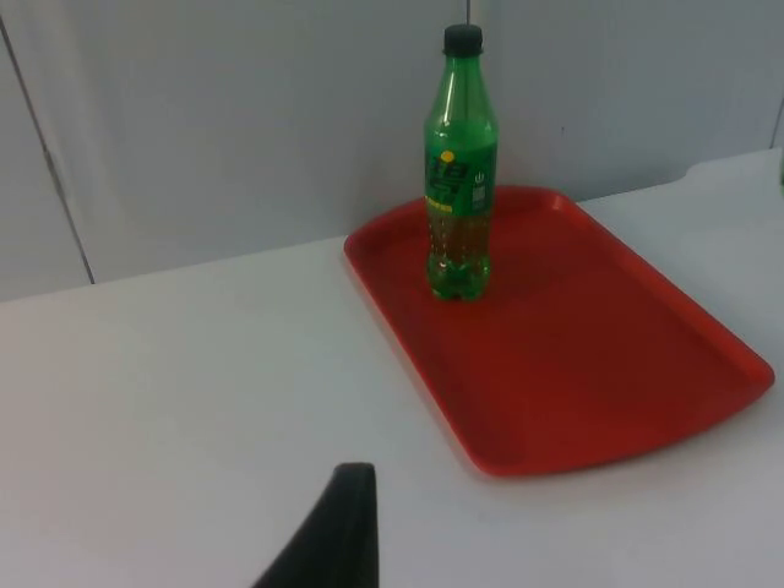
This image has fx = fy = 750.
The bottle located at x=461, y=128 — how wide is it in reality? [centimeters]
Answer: 5.6
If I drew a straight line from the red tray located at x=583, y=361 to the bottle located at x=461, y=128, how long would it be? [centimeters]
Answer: 21.2
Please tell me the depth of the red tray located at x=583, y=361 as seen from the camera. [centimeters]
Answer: 61.4
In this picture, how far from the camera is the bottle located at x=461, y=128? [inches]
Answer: 22.8
